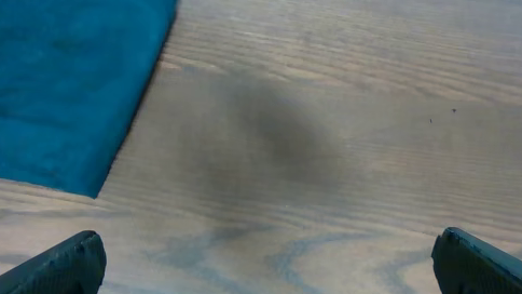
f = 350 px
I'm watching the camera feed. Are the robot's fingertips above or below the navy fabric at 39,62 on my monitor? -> The robot's fingertips appear below the navy fabric at 39,62 in the image.
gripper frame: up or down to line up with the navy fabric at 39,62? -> It's down.
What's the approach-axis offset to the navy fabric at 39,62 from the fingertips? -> Approximately 12.1 in.
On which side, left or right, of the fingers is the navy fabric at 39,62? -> It's left for the navy fabric at 39,62.
